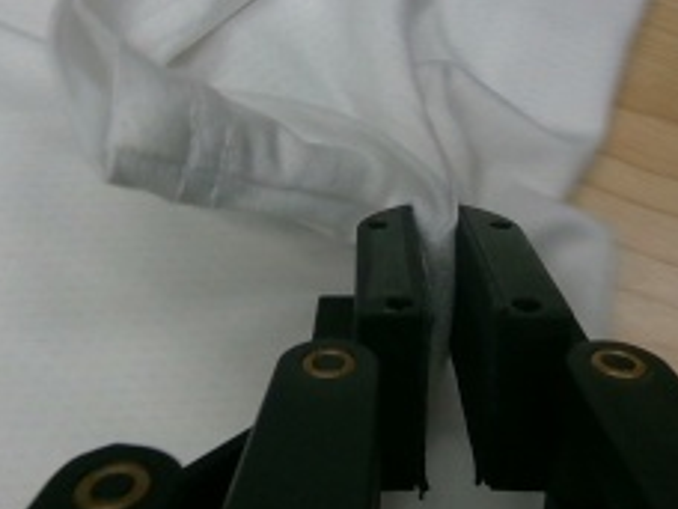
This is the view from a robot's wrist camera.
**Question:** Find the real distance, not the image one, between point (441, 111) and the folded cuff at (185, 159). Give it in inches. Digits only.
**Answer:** 2.0

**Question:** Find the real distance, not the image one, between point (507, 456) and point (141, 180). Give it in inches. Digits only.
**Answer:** 2.9

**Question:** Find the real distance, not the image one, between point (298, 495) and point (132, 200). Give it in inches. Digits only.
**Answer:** 2.9

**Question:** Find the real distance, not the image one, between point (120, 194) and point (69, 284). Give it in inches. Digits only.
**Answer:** 0.7

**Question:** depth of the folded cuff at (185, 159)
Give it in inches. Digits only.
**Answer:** 4.5

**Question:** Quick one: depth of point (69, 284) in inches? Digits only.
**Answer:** 4.2

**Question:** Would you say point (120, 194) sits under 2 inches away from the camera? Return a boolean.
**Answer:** false

